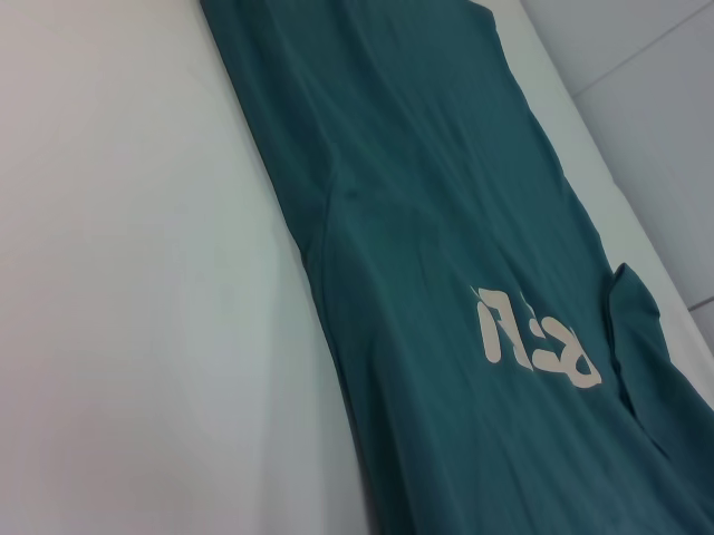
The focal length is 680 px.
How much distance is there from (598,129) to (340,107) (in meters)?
0.783

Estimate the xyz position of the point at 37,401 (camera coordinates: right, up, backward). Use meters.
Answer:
(-0.072, -0.030, -0.159)

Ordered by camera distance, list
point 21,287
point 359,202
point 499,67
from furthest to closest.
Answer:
point 499,67
point 359,202
point 21,287

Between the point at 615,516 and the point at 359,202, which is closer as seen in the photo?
the point at 359,202

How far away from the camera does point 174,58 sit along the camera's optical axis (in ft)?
0.901

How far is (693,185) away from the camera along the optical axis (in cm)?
93.8

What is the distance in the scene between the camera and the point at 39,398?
0.160 meters

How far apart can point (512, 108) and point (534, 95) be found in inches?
6.96

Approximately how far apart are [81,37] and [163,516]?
0.164 meters

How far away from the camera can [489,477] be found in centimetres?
27.7

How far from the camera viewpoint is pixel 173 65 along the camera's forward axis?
0.892 ft

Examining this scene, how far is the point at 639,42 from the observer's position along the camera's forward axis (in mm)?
1015

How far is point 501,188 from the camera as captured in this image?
503 mm

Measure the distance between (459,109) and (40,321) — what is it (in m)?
0.418

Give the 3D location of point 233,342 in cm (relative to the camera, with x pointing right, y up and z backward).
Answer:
(-3.7, -2.3, -21.8)

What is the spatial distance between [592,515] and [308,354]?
192 millimetres

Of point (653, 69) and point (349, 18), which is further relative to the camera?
point (653, 69)

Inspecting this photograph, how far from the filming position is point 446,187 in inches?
16.19

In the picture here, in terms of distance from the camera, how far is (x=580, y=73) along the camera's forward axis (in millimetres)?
1071

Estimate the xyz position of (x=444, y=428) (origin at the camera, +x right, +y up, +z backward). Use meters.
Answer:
(0.037, -0.061, -0.263)

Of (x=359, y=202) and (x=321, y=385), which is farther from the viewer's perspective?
(x=359, y=202)

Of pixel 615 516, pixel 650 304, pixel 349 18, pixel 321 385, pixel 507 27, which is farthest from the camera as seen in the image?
pixel 507 27

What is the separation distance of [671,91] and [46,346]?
1.005 meters
